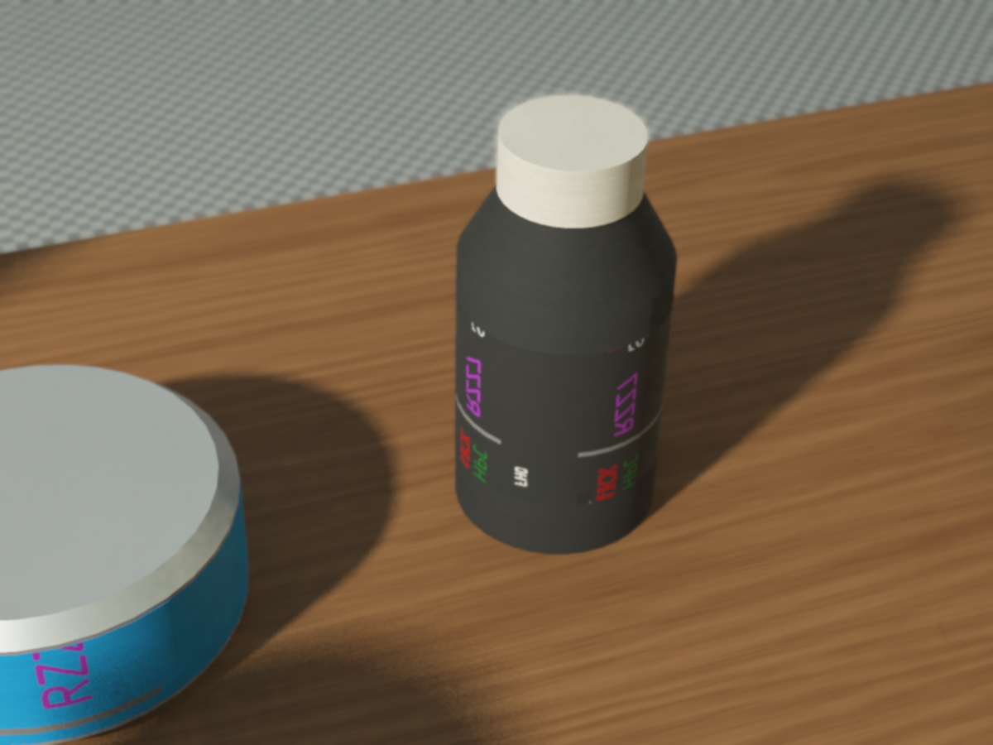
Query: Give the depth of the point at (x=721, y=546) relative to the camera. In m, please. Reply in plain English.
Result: It's 0.391 metres away.
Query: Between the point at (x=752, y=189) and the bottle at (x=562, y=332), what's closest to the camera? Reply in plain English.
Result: the bottle at (x=562, y=332)
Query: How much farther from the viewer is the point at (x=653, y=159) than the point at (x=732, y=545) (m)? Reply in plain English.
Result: The gap is 0.130 metres.
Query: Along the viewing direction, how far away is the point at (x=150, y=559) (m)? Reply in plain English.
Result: I'd estimate 0.335 metres.
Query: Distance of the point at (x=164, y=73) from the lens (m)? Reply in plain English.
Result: Its depth is about 2.270 metres.
